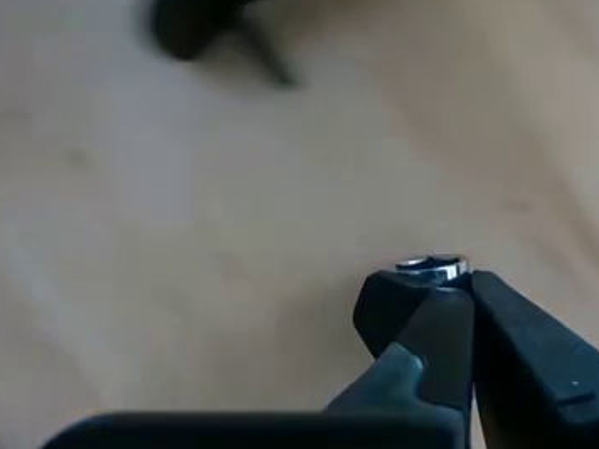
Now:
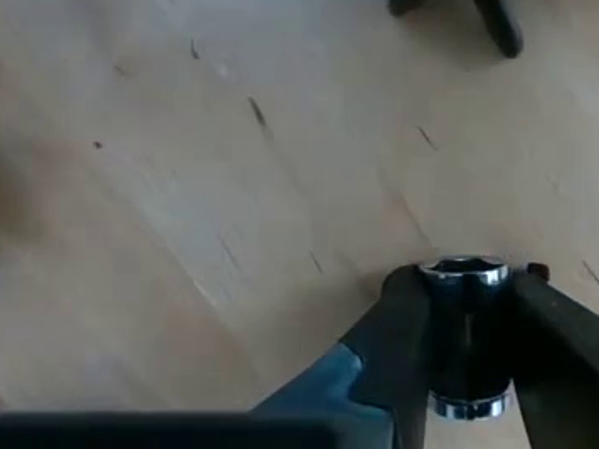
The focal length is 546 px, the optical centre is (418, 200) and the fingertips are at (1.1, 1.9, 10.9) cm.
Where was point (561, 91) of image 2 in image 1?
[342, 113]
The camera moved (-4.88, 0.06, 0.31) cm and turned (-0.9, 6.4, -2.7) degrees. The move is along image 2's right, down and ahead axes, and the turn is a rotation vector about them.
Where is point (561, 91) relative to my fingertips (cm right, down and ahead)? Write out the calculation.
Same point in image 1: (342, 113)
Lens distortion: small
Without the rotation = (342, 113) rotated by (0.9, -6.4, 2.7) degrees = (283, 97)
Parallax in x = 283 − 561 = -278 px
Pixels from centre = 283 − 418 = -135 px
Depth = (focal length × move right − pixels from centre × move ahead) / parallax = (546 × (-4.88) − (-135) × 0.31) / (-278) = (-2664.48 − (-41.85)) / (-278) = -2622.63 / (-278) = 9.4 cm
Right of the camera = (x − centre x) × depth / focal length = (561 − 418) × 9.4 / 546 = 2.5 cm
Down from the camera = (y − centre y) × depth / focal length = (91 − 200) × 9.4 / 546 = -1.9 cm
From the fingertips = (right, down, depth) − fingertips = (2.5, -1.9, 9.4) − (1.1, 1.9, 10.9) = (1.4, -3.8, -1.5) cm
Is that point where the fingertips would close? no
